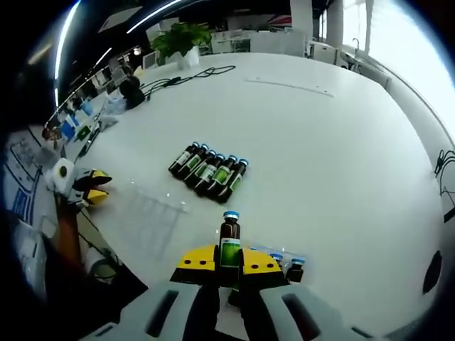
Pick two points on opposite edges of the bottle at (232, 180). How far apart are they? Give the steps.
Actual span ≈ 6.9 cm
Endpoints: (220, 202), (244, 159)
Span in pixels = √((244 − 220)² + (202 − 159)²) = 49 px
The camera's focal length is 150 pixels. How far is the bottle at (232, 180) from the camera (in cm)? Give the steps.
Distance = focal length × actual span / span in pixels = 150 × 6.9 / 49 = 21.1 cm
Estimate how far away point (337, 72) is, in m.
0.50
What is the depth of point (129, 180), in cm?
24.9
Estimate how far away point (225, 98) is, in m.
0.37
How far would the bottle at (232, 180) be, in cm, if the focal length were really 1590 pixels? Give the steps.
Distance = focal length × actual span / span in pixels = 1590 × 6.9 / 49 = 223.9 cm
